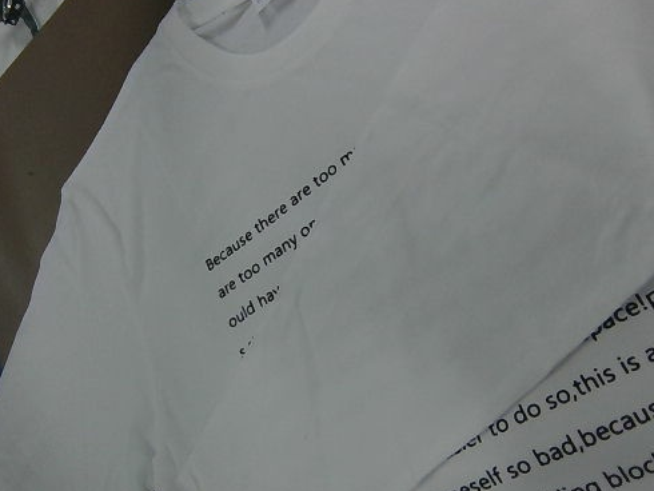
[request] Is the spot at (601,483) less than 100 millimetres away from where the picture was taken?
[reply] no
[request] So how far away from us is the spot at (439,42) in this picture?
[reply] 372 millimetres
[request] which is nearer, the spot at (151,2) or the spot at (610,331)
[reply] the spot at (610,331)
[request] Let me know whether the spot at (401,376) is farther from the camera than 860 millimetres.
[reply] no
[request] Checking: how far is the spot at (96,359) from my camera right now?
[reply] 500 millimetres
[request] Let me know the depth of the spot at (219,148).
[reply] 452 millimetres
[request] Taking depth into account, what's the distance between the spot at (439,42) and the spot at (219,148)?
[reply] 175 millimetres
